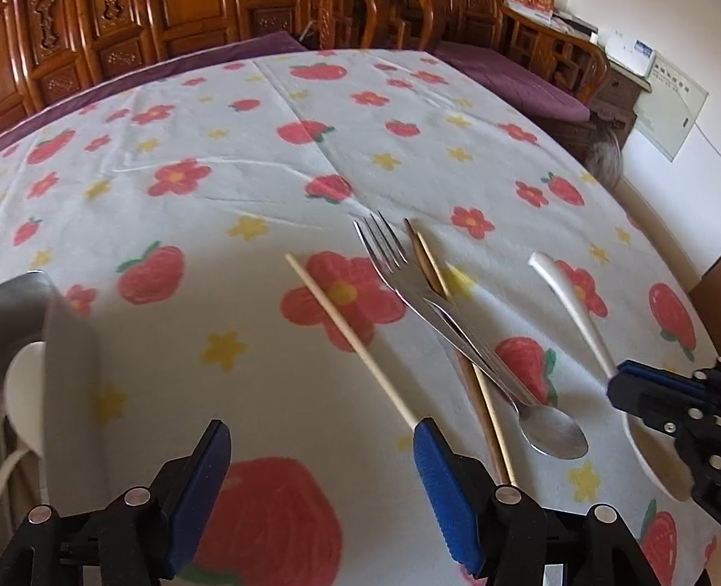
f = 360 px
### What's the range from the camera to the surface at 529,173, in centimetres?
Close to 32.7 cm.

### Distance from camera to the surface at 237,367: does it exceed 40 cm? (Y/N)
N

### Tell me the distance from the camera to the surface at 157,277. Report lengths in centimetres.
The camera is 20.2 cm from the surface at 157,277.

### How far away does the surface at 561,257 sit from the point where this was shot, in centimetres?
Looks like 25.8 cm.

